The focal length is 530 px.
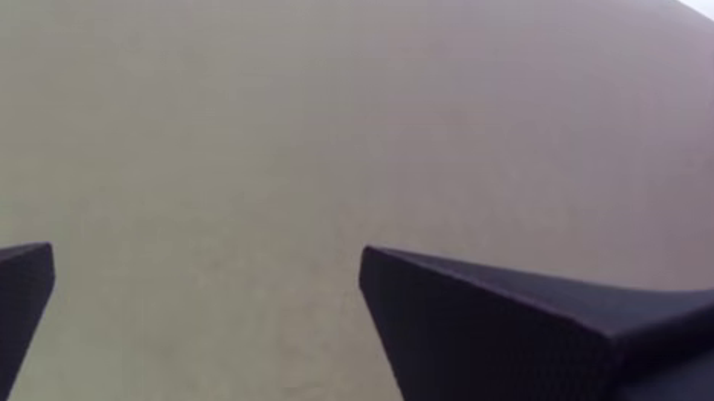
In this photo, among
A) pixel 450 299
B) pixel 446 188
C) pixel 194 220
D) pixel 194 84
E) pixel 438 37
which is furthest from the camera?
pixel 438 37

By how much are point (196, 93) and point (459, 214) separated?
6.87 inches

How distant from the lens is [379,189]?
1.007ft

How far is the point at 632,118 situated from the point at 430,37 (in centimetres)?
23.0

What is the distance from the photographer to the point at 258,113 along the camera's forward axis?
0.298 metres

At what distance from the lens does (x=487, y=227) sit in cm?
32.6

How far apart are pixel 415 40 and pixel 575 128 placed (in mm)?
155

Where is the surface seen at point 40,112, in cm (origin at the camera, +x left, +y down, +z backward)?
(16.9, -4.6, -24.4)

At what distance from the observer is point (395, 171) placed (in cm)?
31.7

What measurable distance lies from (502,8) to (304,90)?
0.787 ft

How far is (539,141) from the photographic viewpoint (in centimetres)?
38.4

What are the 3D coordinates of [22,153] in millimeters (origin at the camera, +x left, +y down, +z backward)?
(170, -21, -230)

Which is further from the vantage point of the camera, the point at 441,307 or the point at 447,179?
the point at 447,179

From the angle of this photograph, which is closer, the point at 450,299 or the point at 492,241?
the point at 450,299

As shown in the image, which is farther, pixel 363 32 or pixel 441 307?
pixel 363 32

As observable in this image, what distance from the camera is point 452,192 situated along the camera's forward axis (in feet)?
1.073

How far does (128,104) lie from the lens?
10.54 inches

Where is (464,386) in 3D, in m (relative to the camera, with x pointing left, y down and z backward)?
(-0.019, 0.030, -0.082)

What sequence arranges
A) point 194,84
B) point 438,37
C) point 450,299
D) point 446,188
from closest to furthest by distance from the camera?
point 450,299, point 194,84, point 446,188, point 438,37

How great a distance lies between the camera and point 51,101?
249 mm

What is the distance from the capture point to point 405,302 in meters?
0.100

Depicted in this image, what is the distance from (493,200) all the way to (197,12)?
0.229 metres

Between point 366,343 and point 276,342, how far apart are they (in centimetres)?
4.7
